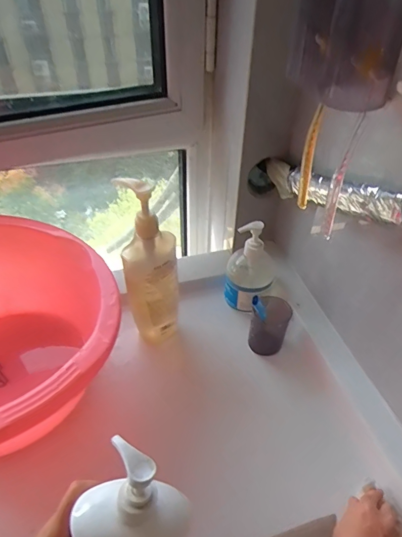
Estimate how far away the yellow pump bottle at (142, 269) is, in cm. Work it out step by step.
Edge pixels: (141, 180), (156, 341)
Real size ≈ 23.8 cm
Size in the image = √((156 − 141)² + (341 − 180)²) = 162 px
Focal length ≈ 400 px
Distance = focal length × real size / size in the image = 400 × 23.8 / 162 = 58.8 cm
